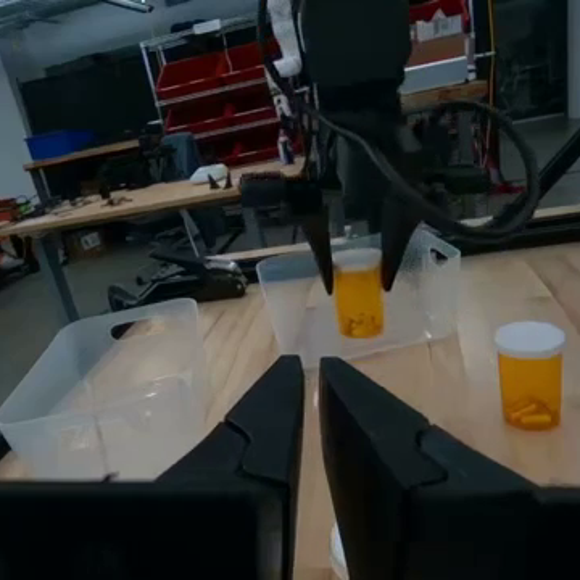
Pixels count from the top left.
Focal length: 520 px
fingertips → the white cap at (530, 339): 31 cm
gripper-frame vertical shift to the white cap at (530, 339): 10 cm down
